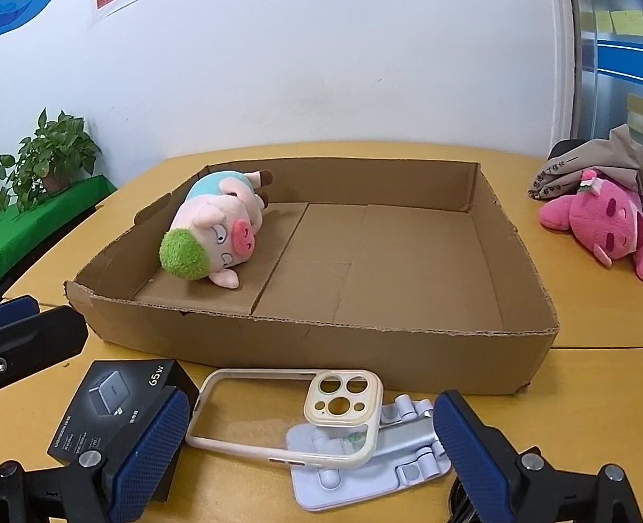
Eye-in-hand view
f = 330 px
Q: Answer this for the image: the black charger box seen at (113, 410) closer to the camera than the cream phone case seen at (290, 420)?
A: Yes.
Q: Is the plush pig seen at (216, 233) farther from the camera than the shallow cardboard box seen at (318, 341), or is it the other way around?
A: The plush pig is deeper.
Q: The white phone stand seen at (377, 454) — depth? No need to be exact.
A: Around 18 centimeters.
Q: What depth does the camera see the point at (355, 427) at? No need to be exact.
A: Roughly 19 centimeters from the viewpoint.
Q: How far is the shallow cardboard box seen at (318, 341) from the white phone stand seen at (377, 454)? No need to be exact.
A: The distance is about 8 centimeters.
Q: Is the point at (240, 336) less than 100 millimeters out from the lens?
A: No.
